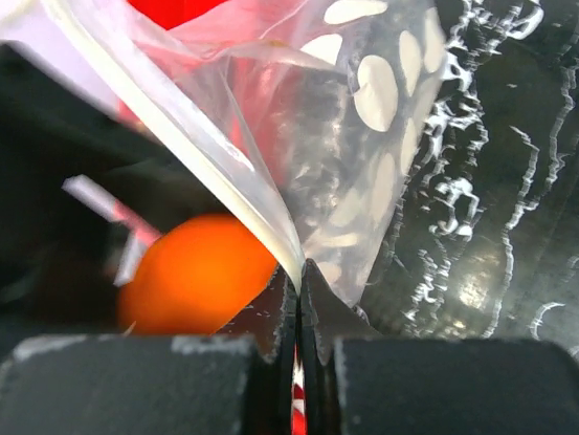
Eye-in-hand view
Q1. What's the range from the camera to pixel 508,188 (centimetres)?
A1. Around 25.6 centimetres.

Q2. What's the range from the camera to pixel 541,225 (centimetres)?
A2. Around 24.2 centimetres.

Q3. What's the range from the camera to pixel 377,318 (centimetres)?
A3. Around 34.2 centimetres.

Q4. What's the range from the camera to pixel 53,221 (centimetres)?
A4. Around 14.3 centimetres.

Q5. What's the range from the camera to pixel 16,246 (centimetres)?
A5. Around 12.8 centimetres.

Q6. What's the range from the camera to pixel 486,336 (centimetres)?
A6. Around 27.3 centimetres.

